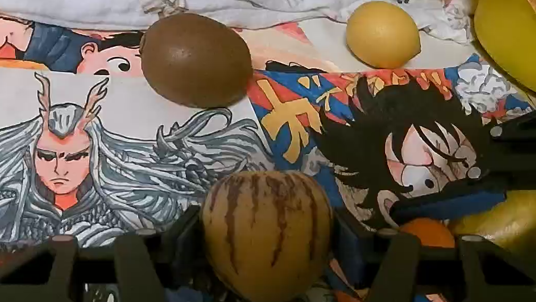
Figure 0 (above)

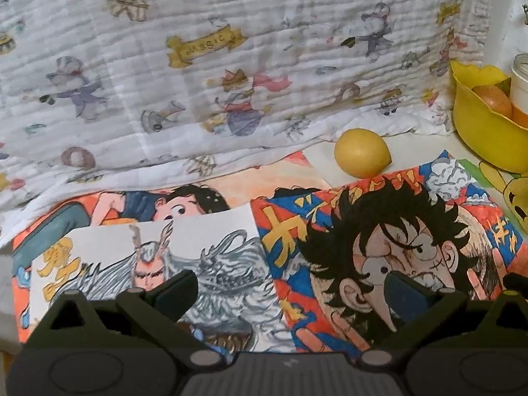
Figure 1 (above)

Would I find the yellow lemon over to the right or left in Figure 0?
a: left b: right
b: right
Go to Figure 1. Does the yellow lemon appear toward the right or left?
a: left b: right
b: right
